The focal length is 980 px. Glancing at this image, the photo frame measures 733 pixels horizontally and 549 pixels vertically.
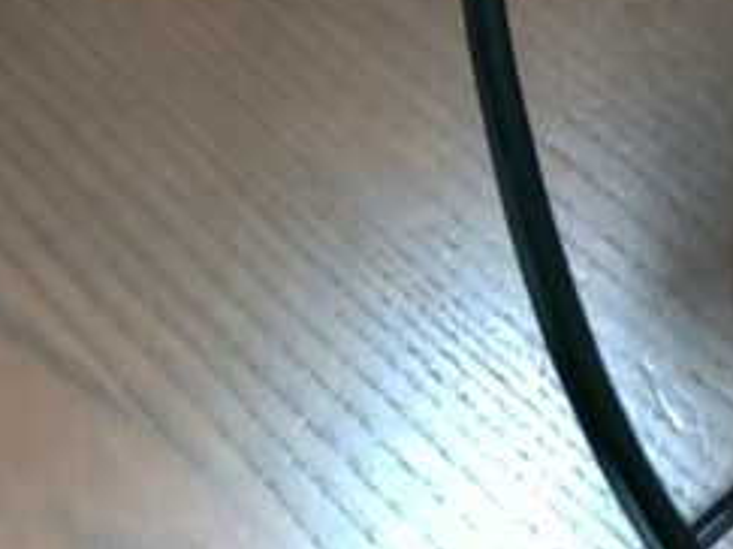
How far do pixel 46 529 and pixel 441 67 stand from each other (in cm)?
14.4

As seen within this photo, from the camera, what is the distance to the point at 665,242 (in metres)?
0.15

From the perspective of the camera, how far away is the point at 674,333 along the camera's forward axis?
0.510ft

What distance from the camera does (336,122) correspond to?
0.602 ft

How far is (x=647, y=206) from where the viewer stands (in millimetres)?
155

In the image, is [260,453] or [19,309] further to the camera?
[19,309]

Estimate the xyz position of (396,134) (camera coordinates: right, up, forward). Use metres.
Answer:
(0.006, 0.025, 0.177)

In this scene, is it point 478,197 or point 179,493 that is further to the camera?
point 179,493

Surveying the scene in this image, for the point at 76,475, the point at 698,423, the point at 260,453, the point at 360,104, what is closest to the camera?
the point at 698,423

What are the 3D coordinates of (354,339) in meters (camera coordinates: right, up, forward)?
(-0.002, -0.012, 0.187)

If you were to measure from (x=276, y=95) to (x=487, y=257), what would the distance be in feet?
0.17

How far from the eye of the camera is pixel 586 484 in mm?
166

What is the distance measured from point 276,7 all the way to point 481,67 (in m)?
0.04

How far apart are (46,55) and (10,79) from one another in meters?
0.01

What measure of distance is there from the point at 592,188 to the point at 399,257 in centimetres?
3.9

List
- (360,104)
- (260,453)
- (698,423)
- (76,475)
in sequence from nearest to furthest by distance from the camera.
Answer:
(698,423), (360,104), (260,453), (76,475)

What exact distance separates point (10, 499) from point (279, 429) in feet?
0.26

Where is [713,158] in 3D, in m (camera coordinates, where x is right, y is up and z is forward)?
(0.055, 0.018, 0.149)

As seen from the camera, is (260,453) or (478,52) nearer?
(478,52)

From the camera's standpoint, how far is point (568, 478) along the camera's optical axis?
16.8 centimetres

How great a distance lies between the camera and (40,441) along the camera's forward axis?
23.3cm

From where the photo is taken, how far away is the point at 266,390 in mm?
199

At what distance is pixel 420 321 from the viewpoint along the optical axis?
0.18m
